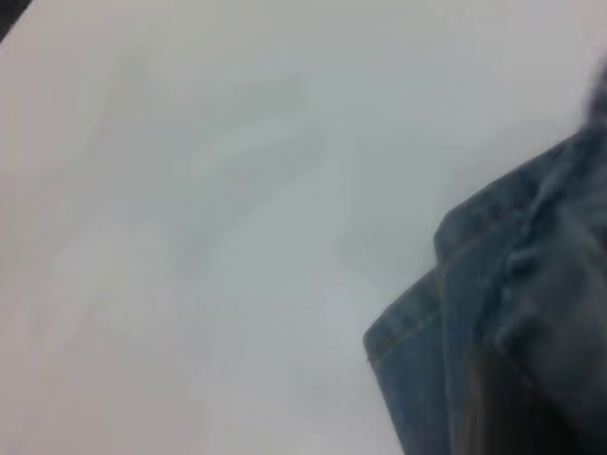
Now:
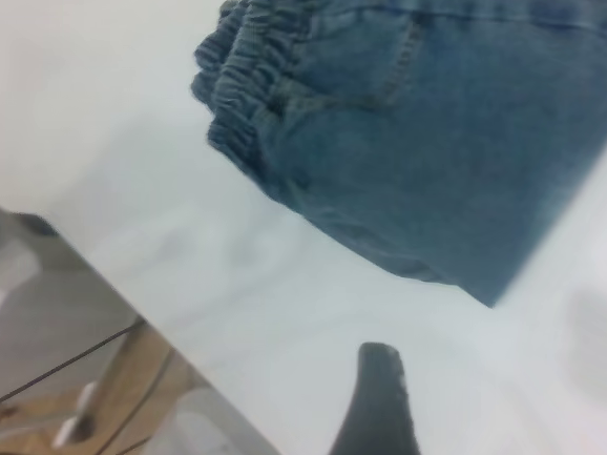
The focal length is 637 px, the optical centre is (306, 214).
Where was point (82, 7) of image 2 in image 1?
[144, 234]
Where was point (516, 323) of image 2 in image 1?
out of view
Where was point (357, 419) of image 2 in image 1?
on the gripper
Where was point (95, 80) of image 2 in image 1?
[137, 345]
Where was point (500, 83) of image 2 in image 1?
out of view
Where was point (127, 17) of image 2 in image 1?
[204, 254]
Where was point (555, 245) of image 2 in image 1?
out of view
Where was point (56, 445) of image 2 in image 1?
out of view
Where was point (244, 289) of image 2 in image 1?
out of view
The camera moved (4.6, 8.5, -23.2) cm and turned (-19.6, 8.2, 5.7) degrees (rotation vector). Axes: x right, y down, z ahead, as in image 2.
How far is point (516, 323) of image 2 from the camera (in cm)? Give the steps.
Match in image 1: out of view, so can't triangulate
Estimated depth ≈ 42.0 cm
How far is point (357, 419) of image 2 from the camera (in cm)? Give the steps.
Match in image 1: it moves with the camera, so can't triangulate
Estimated depth ≈ 9.5 cm
